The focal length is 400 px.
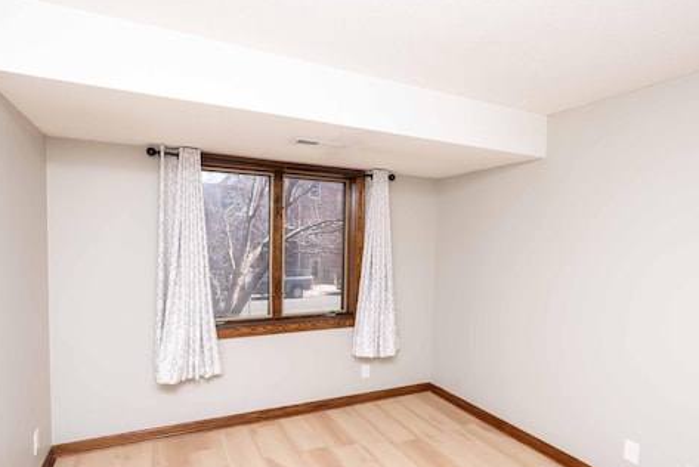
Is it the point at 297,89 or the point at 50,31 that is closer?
the point at 50,31

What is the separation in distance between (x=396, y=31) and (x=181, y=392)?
263cm

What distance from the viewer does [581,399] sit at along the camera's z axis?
2.39m

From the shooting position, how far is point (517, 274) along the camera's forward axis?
287cm

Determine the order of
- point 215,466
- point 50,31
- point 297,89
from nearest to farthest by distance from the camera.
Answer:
1. point 50,31
2. point 297,89
3. point 215,466

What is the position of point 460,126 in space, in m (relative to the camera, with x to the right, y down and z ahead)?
(0.65, -0.62, 2.40)

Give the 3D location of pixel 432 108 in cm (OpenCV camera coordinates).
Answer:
(47, -70, 231)

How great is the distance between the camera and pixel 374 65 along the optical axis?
2.02 m

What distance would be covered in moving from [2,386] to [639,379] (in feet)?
10.2

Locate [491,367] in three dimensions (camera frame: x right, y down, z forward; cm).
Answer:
(111, 106, 306)

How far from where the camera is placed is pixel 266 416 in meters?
2.99

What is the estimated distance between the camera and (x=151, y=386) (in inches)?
105

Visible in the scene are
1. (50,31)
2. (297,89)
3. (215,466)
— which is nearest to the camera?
(50,31)

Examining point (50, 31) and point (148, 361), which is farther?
point (148, 361)

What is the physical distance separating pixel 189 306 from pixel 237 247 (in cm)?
59

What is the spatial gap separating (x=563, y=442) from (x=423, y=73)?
2.42 m

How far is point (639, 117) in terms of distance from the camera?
221 centimetres

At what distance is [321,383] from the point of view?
323 centimetres

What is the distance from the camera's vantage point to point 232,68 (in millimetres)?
1833

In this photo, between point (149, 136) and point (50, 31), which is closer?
point (50, 31)

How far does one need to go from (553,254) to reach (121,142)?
2881mm

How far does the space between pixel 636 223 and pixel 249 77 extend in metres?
2.14

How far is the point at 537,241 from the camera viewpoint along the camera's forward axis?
2736 millimetres
